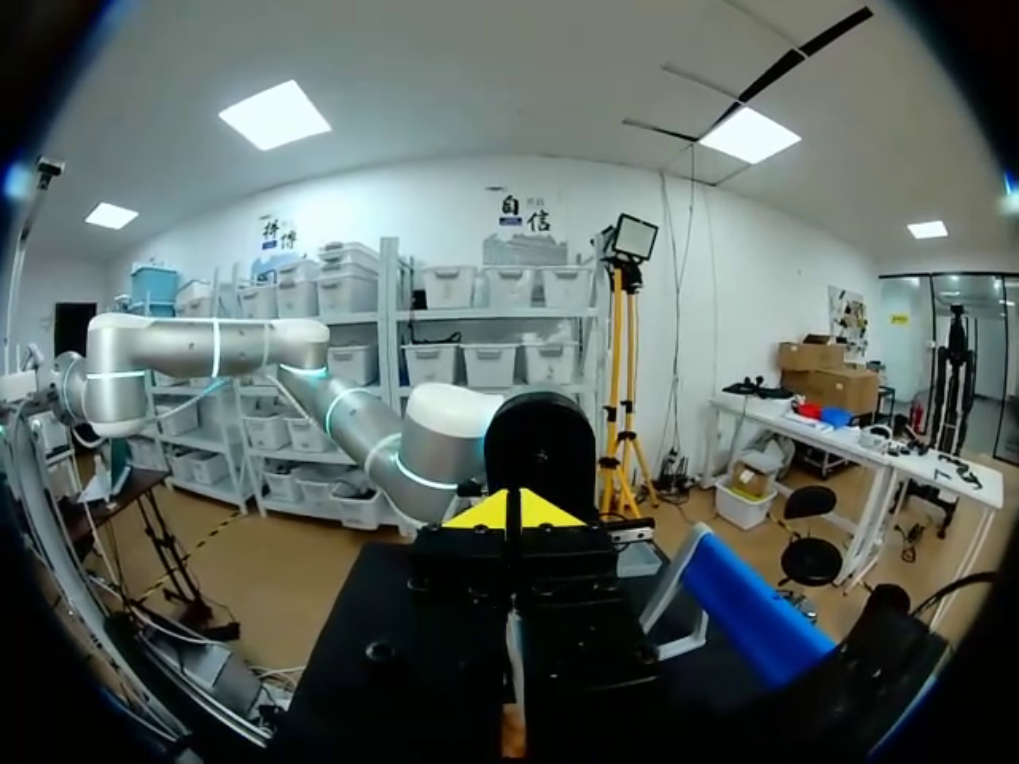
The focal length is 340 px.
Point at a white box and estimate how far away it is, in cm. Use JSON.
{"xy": [489, 362], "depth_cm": 170.9}
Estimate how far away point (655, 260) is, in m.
2.354
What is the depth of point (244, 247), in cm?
202.3
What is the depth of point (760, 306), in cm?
250.0
